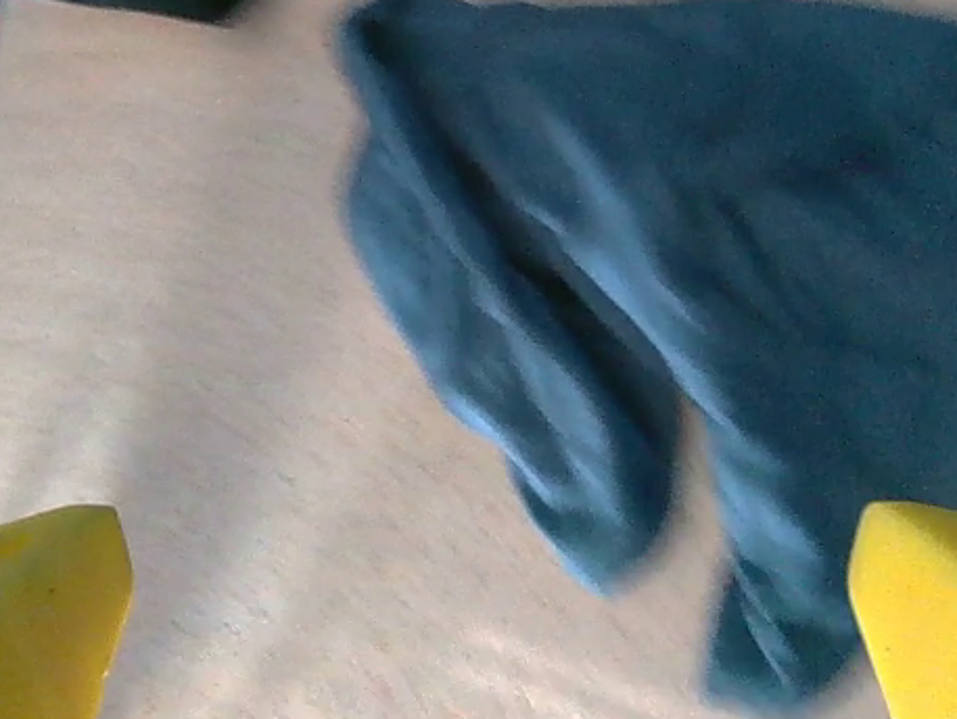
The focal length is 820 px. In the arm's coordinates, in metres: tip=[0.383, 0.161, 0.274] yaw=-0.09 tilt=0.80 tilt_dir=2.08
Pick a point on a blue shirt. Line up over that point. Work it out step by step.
Blue shirt: pixel (749, 279)
Spot straight below the gripper: (801, 435)
Offset right in the image ≈ -0.012 m
Offset up in the image ≈ 0.053 m
Image right, in the arm's axes = (cos(yaw), sin(yaw)) = (cos(-0.09), sin(-0.09)) = (0.996, -0.090)
Image up, in the arm's axes = (-sin(yaw), cos(yaw)) = (0.090, 0.996)
Move = offset right · image right + offset up · image up = -0.012 · (0.996, -0.090) + 0.053 · (0.090, 0.996) = (-0.007, 0.054) m
New position = tip + move = (0.383, 0.161) + (-0.007, 0.054) = (0.376, 0.215) m
Length of the move = √((-0.007)² + 0.054²) = 0.054 m
Lined up to begin with (within 0.02 m)? 0.054 ≥ 0.02, so no
